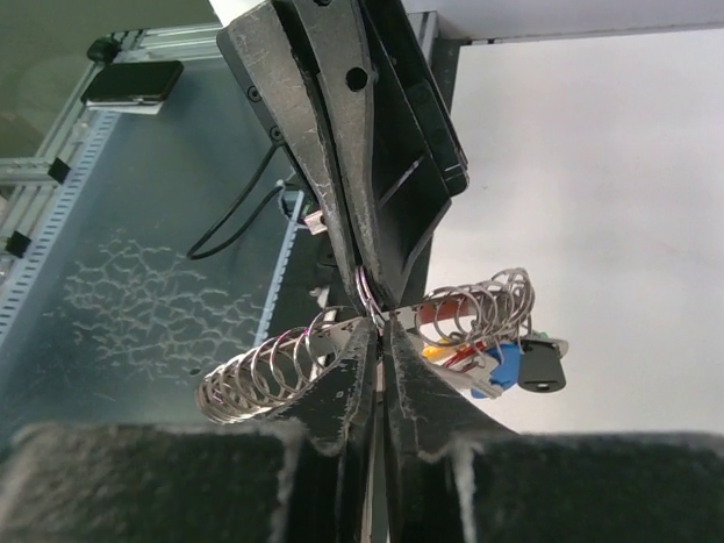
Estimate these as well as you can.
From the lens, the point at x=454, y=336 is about 181 mm away.
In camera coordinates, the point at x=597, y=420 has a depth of 407 mm.
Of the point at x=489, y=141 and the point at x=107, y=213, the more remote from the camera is the point at x=107, y=213.
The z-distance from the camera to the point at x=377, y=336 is 127 mm.
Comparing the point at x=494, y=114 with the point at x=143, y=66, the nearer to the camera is the point at x=494, y=114.
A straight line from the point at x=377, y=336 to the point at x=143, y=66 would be 820 mm long.
